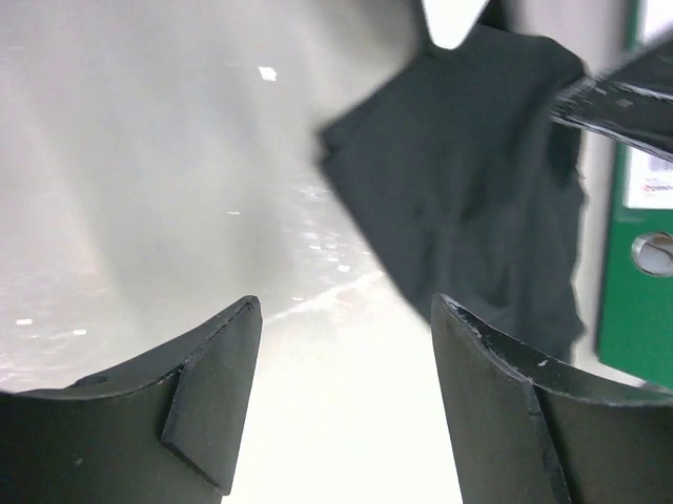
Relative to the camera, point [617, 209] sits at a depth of 293 mm.
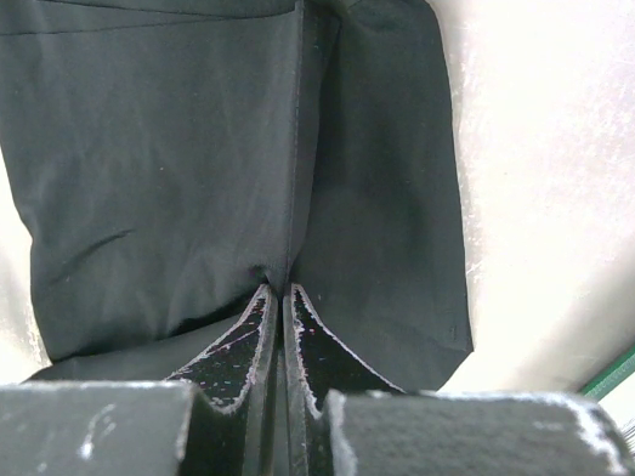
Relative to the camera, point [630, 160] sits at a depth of 133 mm.
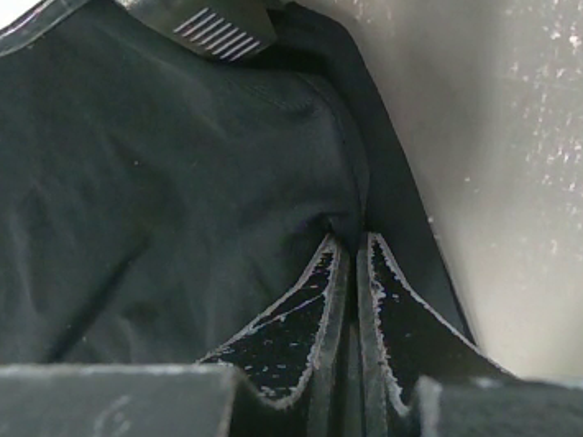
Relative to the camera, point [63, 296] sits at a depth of 203 mm.
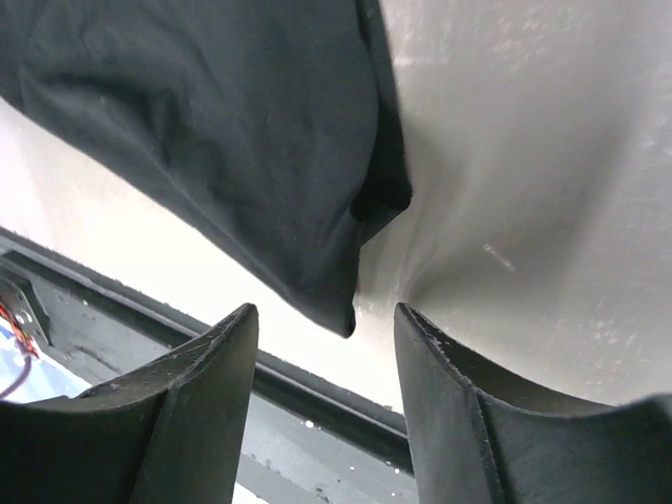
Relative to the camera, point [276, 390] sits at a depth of 239 mm.
